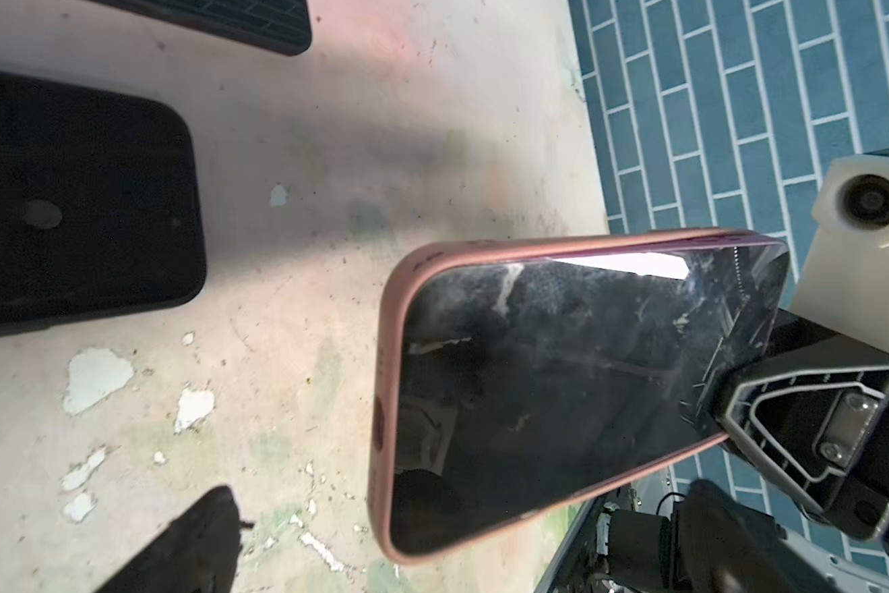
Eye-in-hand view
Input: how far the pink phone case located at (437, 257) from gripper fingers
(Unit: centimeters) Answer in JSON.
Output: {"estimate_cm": 4.9}
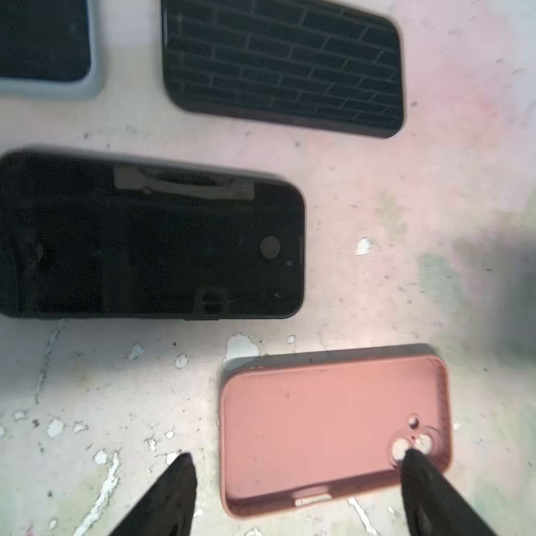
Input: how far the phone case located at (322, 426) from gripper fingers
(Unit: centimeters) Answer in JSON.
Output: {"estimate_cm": 10.3}
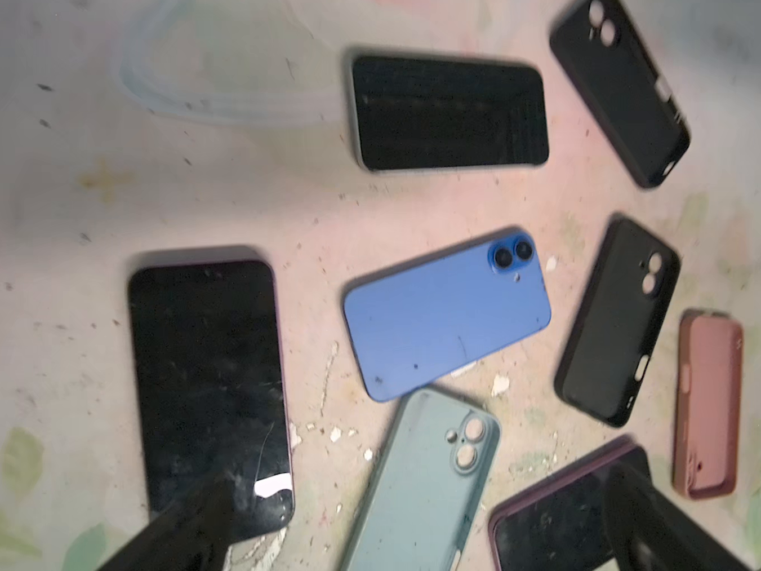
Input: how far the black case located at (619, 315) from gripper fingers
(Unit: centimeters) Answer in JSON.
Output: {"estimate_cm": 28.0}
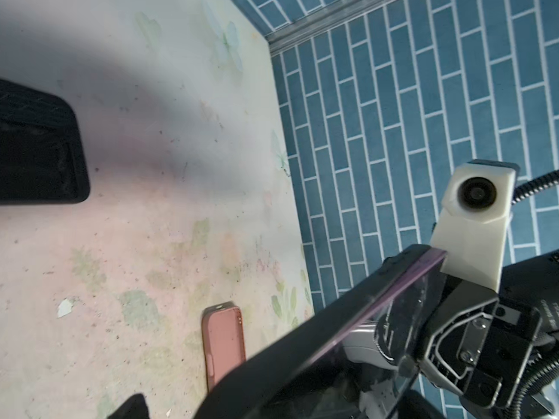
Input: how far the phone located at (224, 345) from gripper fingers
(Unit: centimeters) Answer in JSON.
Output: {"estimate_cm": 28.6}
